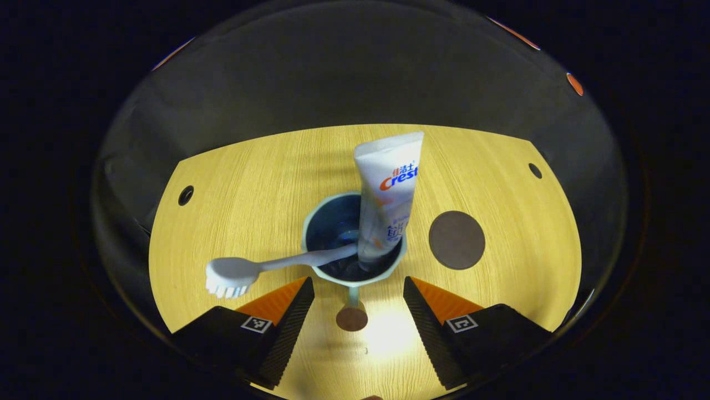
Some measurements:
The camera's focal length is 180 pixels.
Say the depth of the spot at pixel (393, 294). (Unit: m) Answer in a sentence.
Measured from the camera, the spot at pixel (393, 294) is 0.182 m away.
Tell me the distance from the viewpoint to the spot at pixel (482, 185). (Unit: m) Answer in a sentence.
From where the picture was taken, the spot at pixel (482, 185) is about 0.269 m away.
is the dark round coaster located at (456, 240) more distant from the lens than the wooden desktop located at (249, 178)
no
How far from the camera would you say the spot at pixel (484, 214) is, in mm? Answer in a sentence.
From the lens, the spot at pixel (484, 214) is about 236 mm away.
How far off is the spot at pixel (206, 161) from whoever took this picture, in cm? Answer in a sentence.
Looking through the camera, the spot at pixel (206, 161) is about 31.6 cm away.
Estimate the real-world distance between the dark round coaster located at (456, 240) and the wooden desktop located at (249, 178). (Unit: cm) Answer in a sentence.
The wooden desktop located at (249, 178) lies at a distance from the dark round coaster located at (456, 240) of about 35.8 cm.
